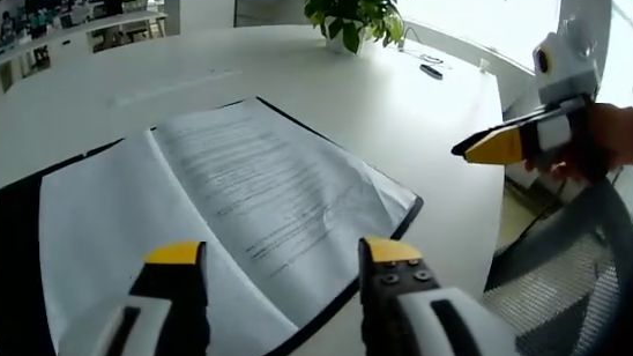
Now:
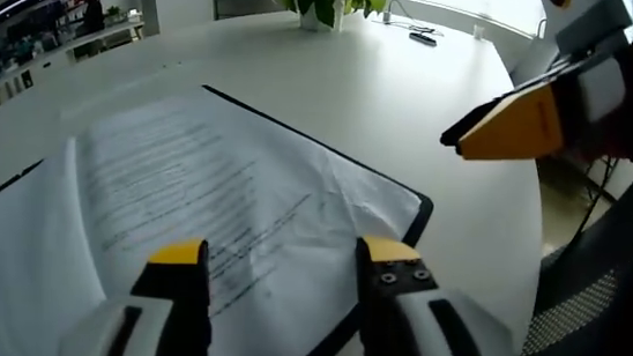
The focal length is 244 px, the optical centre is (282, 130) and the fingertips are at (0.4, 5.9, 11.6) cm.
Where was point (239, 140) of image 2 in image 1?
[301, 147]
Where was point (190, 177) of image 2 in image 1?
[272, 170]
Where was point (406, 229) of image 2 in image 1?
[400, 221]
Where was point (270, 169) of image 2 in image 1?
[322, 172]
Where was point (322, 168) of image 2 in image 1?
[356, 172]
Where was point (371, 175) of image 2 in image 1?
[385, 179]
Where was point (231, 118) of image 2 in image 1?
[291, 129]
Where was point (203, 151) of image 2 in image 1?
[277, 153]
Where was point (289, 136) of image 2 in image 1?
[332, 148]
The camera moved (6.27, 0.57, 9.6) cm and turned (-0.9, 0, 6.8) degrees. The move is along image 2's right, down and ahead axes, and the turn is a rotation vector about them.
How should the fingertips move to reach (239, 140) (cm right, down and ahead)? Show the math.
In image 1: (301, 147)
Lens distortion: small
With the camera's turn undone = (301, 147) rotated by (0.9, 0, -6.8) degrees = (303, 141)
Parallax in x = 303 − 239 = 64 px
Pixels from centre = 303 − 282 = 21 px
Depth = (focal length × move right − pixels from centre × move ahead) ÷ parallax = (244 × 6.27 − 21 × 9.6) ÷ 64 = (1529.88 − 201.6) ÷ 64 = 1328.28 ÷ 64 = 20.8 cm
Right of the camera = (x − centre x) × depth ÷ focal length = (239 − 282) × 20.8 ÷ 244 = -3.7 cm
Down from the camera = (y − centre y) × depth ÷ focal length = (140 − 130) × 20.8 ÷ 244 = 0.9 cm
From the fingertips = (right, down, depth) − fingertips = (-3.7, 0.9, 20.8) − (0.4, 5.9, 11.6) = (-4.1, -5.0, 9.2) cm
Between the fingers? no
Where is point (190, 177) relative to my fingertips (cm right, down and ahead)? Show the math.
In image 1: (272, 170)
Lens distortion: too large to triangulate
Depth by eye ≈ 16.8 cm
Right of the camera ≈ -6.8 cm
Down from the camera ≈ 3.5 cm
From the fingertips = (right, down, depth) − fingertips = (-6.8, 3.5, 16.8) − (0.4, 5.9, 11.6) = (-7.2, -2.4, 5.2) cm
Between the fingers? no
